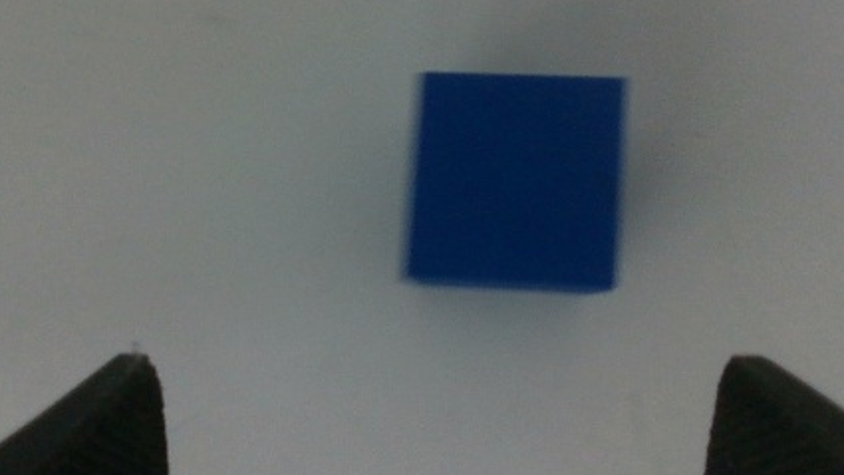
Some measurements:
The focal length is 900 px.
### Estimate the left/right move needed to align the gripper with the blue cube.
25 mm to the right.

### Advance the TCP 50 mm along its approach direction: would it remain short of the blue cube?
Yep.

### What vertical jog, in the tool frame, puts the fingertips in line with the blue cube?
12 mm up.

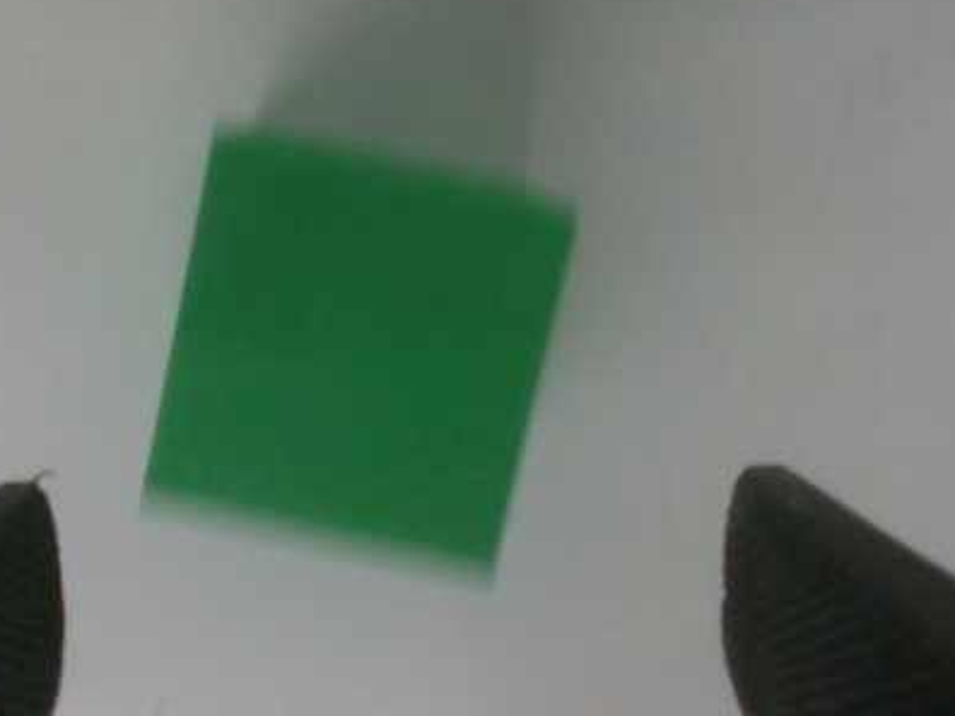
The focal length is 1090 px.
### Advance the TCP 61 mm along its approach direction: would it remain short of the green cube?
Nope.

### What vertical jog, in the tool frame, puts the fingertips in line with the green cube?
19 mm up.

